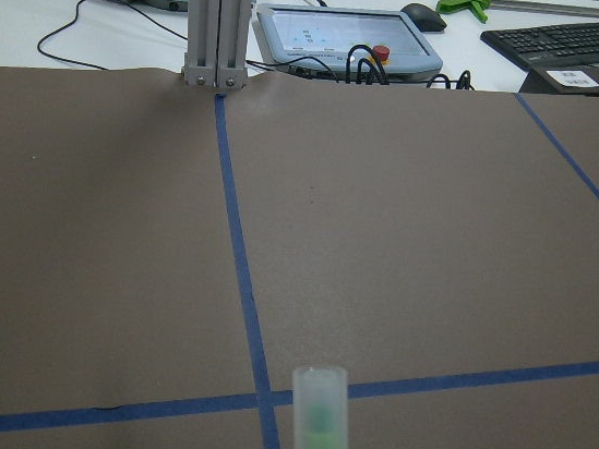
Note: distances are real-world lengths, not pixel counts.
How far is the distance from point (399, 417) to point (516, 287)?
0.174m

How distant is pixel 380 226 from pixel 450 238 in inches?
2.57

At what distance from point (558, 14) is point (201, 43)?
3.596ft

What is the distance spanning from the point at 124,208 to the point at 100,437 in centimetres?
19.3

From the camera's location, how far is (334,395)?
0.137m

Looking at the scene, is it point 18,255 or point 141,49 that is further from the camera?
point 141,49

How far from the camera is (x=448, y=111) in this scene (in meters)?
0.625

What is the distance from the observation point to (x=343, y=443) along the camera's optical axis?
139 millimetres

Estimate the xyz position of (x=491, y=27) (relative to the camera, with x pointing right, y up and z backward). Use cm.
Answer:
(42.2, 43.3, -113.9)

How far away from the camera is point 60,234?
1.282 ft

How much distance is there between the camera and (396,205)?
485 millimetres

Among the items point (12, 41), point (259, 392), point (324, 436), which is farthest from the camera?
point (12, 41)

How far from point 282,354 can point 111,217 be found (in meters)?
0.183

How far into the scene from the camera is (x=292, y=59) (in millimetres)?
815

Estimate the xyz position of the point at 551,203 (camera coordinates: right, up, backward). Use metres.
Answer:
(0.259, 0.022, -0.529)

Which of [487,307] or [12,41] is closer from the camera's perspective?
[487,307]

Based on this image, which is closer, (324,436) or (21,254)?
(324,436)

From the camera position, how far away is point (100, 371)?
31.8cm

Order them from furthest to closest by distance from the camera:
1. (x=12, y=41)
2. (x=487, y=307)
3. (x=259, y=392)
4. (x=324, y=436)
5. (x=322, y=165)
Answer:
(x=12, y=41)
(x=322, y=165)
(x=487, y=307)
(x=259, y=392)
(x=324, y=436)

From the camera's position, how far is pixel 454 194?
512 millimetres

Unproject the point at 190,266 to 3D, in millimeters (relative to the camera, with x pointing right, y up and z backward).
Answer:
(-85, -33, -391)

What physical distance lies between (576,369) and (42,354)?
1.252ft

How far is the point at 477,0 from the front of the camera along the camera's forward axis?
119.4cm
